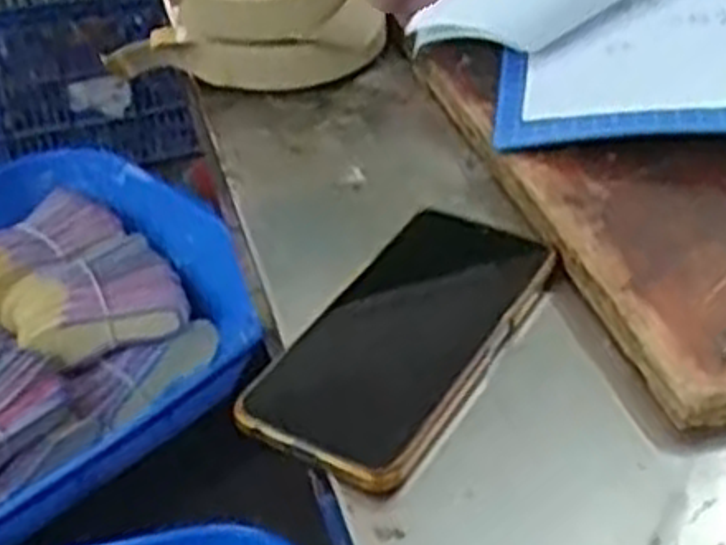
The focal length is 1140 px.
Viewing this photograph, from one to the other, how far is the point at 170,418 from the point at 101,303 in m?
0.239

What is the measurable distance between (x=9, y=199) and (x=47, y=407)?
0.384 meters

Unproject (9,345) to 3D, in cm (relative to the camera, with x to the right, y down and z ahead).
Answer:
(-43.0, 8.9, 136.8)

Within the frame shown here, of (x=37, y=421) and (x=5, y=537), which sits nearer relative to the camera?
(x=5, y=537)

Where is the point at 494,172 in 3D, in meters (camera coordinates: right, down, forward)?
(0.067, -0.051, 0.584)

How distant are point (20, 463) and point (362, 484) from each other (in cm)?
92.9

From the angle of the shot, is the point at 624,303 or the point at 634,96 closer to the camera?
the point at 624,303

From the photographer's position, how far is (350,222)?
58.2cm

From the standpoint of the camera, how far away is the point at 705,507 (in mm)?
428

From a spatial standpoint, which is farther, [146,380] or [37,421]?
[146,380]

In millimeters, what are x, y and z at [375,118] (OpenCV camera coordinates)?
(7, -88, 646)

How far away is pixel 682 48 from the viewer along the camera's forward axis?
1.982 feet

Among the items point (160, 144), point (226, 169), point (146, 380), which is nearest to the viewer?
point (226, 169)

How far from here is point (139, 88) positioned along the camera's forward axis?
1727 mm

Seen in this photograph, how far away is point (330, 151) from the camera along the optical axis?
24.41 inches

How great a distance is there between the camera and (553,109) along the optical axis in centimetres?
60.1

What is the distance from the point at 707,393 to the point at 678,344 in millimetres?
26

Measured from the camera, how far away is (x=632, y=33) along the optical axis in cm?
62.1

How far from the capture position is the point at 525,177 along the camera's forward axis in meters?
0.561

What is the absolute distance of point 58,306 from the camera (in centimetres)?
143.6

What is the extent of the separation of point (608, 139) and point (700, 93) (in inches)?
2.19

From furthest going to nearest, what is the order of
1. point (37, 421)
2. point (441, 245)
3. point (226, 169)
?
point (37, 421), point (226, 169), point (441, 245)

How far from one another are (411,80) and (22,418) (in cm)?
78.4
